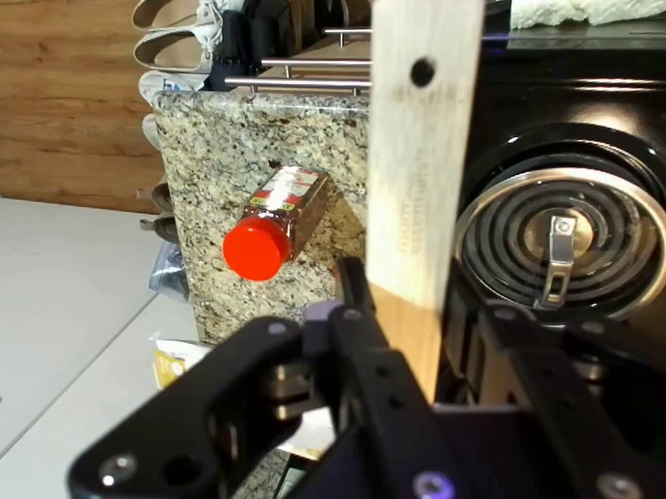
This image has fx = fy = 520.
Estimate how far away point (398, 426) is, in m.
0.083
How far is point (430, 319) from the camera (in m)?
0.155
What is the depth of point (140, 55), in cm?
93.2
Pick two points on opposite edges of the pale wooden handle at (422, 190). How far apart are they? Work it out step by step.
Physical span ≈ 2.4 cm
Opposite edges: (368, 185), (458, 194)
Span in the image = √((458 - 368)² + (194 - 185)²) = 90 px
